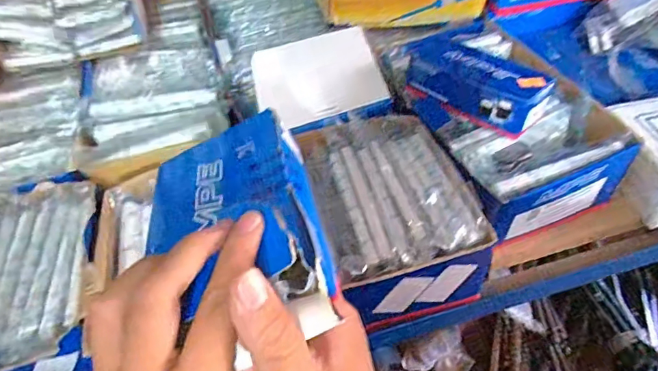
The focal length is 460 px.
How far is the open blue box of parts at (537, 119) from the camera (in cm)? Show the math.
Endpoints: (461, 26), (583, 211)
Actual span ~ 21.2 cm
Span in pixels = sqrt((583 - 461)**2 + (211 - 26)**2) = 222 px
Distance = focal length * actual span / span in pixels = 460 * 21.2 / 222 = 43.9 cm
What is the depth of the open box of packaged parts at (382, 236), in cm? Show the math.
Endpoints: (371, 117), (434, 313)
Actual span ~ 17.2 cm
Span in pixels = sqrt((434 - 371)**2 + (313 - 117)**2) = 206 px
Distance = focal length * actual span / span in pixels = 460 * 17.2 / 206 = 38.4 cm
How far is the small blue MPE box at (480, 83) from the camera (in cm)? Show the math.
Endpoints: (409, 61), (544, 110)
Actual span ~ 12.8 cm
Span in pixels = sqrt((544 - 409)**2 + (110 - 61)**2) = 144 px
Distance = focal length * actual span / span in pixels = 460 * 12.8 / 144 = 40.9 cm
